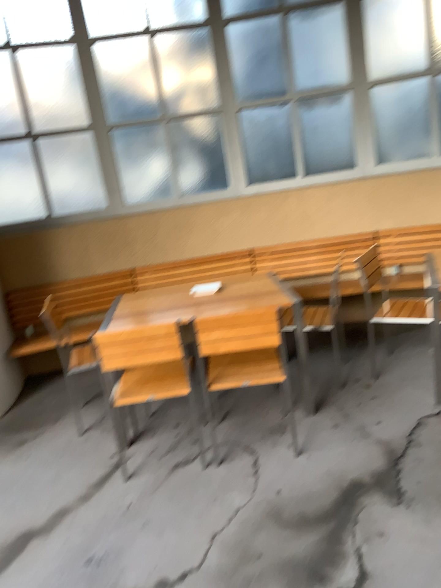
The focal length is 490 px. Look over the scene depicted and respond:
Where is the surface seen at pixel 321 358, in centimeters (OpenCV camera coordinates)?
(79, 55, 379)

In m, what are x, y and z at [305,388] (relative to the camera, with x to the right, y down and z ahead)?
(0.59, 0.69, 3.34)

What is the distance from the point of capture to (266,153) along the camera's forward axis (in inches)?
174

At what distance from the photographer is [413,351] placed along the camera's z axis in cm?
368

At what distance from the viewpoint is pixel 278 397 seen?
10.8 feet

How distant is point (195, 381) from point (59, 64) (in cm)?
303

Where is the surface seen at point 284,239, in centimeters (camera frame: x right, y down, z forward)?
(59, -44, 437)

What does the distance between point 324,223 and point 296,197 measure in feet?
1.09

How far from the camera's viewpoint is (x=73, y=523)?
2.34 metres

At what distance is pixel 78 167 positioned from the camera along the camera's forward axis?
4.26 meters

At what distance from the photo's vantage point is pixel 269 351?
274 cm

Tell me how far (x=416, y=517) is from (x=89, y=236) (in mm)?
3253

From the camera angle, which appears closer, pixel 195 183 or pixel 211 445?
pixel 211 445

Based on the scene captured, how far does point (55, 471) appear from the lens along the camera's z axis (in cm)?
281

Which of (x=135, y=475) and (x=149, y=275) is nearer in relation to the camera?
(x=135, y=475)

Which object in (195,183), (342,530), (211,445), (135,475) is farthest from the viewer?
(195,183)

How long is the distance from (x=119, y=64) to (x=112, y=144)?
2.19 feet

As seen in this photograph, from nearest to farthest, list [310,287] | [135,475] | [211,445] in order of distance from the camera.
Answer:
[135,475] → [211,445] → [310,287]

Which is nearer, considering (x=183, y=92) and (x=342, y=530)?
(x=342, y=530)

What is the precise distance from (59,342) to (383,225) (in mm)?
2931

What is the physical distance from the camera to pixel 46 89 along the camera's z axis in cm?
407

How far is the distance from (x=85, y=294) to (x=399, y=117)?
3.10 metres

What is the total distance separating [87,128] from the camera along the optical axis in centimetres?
422
